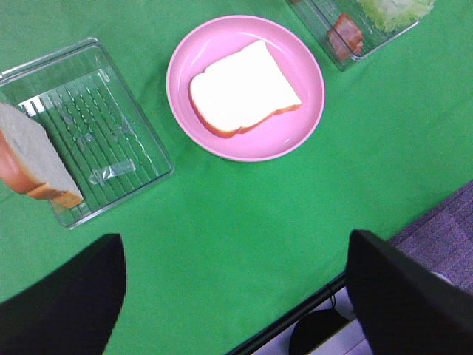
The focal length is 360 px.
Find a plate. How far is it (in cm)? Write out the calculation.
Pixel: (222, 36)
Opposite edges: (166, 88), (324, 88)
Size in pixels = 324 − 166 = 158 px
Real size ≈ 21.1 cm
Distance from the camera = focal length × real size ÷ size in pixels = 360 × 21.1 ÷ 158 = 48.1 cm
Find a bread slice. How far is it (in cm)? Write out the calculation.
Pixel: (244, 89)
Opposite edges: (197, 115), (281, 72)
Size in pixels = √((281 − 197)² + (115 − 72)²) = 94 px
Real size ≈ 13.2 cm
Distance from the camera = focal length × real size ÷ size in pixels = 360 × 13.2 ÷ 94 = 50.6 cm
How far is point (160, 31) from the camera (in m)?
0.515
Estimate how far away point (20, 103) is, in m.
0.459
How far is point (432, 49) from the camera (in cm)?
57.9
